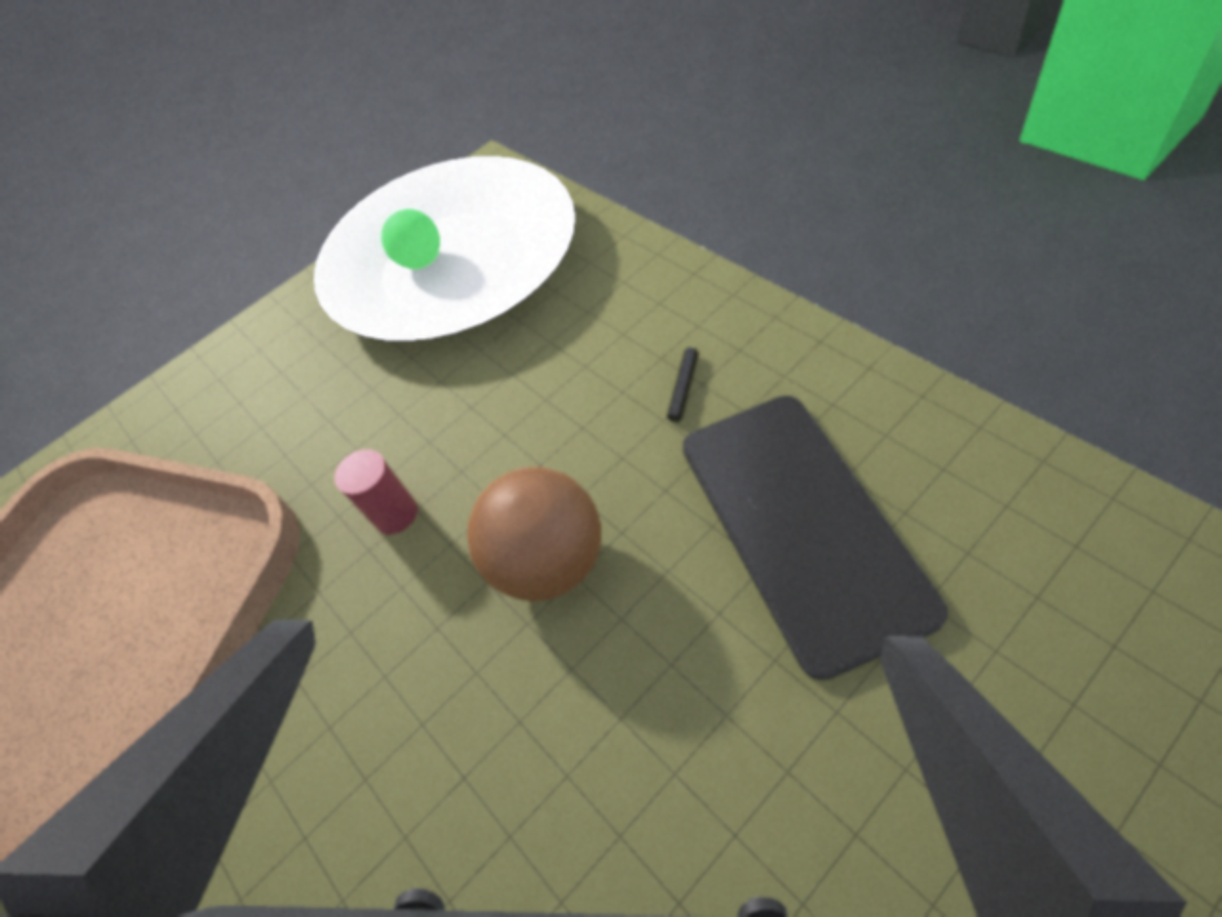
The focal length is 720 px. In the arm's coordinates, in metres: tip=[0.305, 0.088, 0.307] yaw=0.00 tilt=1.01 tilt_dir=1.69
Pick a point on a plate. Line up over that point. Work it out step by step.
Plate: at (474, 260)
Going straight down, the gripper lands at: (690, 810)
Error right in the picture ≈ -0.144 m
Error up in the picture ≈ 0.371 m
Picture right, in the arm's axes = (cos(yaw), sin(yaw)) = (cos(0.00), sin(0.00)) = (1.000, 0.000)
Picture up, in the arm's axes = (-sin(yaw), cos(yaw)) = (0.000, 1.000)
Move = error right * picture right + error up * picture up = -0.144 * (1.000, 0.000) + 0.371 * (0.000, 1.000) = (-0.144, 0.371) m
Target = tip + move = (0.305, 0.088) + (-0.144, 0.371) = (0.161, 0.459) m
Length of the move = sqrt((-0.144)^2 + 0.371^2) = 0.398 m
Lined up before the move (within 0.02 m)? 0.398 >= 0.02, so no
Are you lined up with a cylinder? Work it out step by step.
Cylinder: at (377, 491)
Going straight down, the gripper lands at: (690, 810)
Error right in the picture ≈ -0.157 m
Error up in the picture ≈ 0.150 m
Picture right, in the arm's axes = (cos(yaw), sin(yaw)) = (cos(0.00), sin(0.00)) = (1.000, 0.000)
Picture up, in the arm's axes = (-sin(yaw), cos(yaw)) = (0.000, 1.000)
Move = error right * picture right + error up * picture up = -0.157 * (1.000, 0.000) + 0.150 * (0.000, 1.000) = (-0.157, 0.150) m
Target = tip + move = (0.305, 0.088) + (-0.157, 0.150) = (0.148, 0.238) m
Length of the move = sqrt((-0.157)^2 + 0.150^2) = 0.217 m
Lined up (within 0.02 m)? 0.217 >= 0.02, so no
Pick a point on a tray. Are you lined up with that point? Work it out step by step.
Tray: at (119, 610)
Going straight down, the gripper lands at: (690, 810)
Error right in the picture ≈ -0.324 m
Error up in the picture ≈ 0.107 m
Picture right, in the arm's axes = (cos(yaw), sin(yaw)) = (cos(0.00), sin(0.00)) = (1.000, 0.000)
Picture up, in the arm's axes = (-sin(yaw), cos(yaw)) = (0.000, 1.000)
Move = error right * picture right + error up * picture up = -0.324 * (1.000, 0.000) + 0.107 * (0.000, 1.000) = (-0.324, 0.107) m
Target = tip + move = (0.305, 0.088) + (-0.324, 0.107) = (-0.019, 0.195) m
Length of the move = sqrt((-0.324)^2 + 0.107^2) = 0.341 m
Lined up (within 0.02 m)? 0.341 >= 0.02, so no
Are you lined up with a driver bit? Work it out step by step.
Driver bit: at (682, 384)
Going straight down, the gripper lands at: (690, 810)
Error right in the picture ≈ 0.006 m
Error up in the picture ≈ 0.229 m
Picture right, in the arm's axes = (cos(yaw), sin(yaw)) = (cos(0.00), sin(0.00)) = (1.000, 0.000)
Picture up, in the arm's axes = (-sin(yaw), cos(yaw)) = (0.000, 1.000)
Move = error right * picture right + error up * picture up = 0.006 * (1.000, 0.000) + 0.229 * (0.000, 1.000) = (0.006, 0.229) m
Target = tip + move = (0.305, 0.088) + (0.006, 0.229) = (0.311, 0.317) m
Length of the move = sqrt(0.006^2 + 0.229^2) = 0.229 m
Lined up (within 0.02 m)? 0.229 >= 0.02, so no
